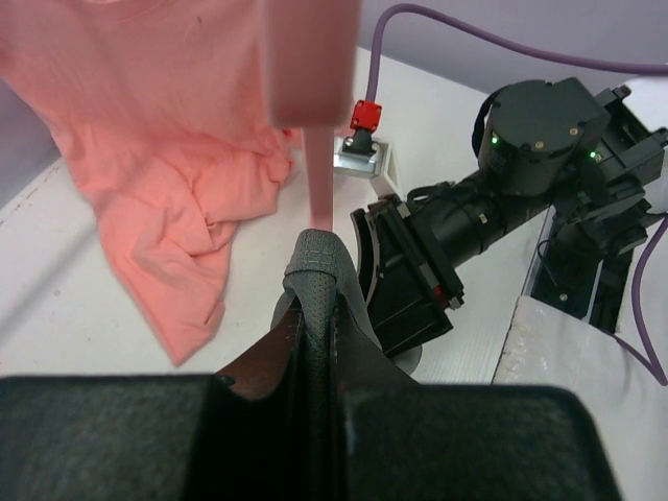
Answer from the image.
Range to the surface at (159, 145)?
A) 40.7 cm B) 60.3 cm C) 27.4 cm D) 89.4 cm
B
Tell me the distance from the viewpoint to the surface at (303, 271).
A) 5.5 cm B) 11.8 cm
B
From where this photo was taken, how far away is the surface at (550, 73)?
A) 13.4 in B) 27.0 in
B
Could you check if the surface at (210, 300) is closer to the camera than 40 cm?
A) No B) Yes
A
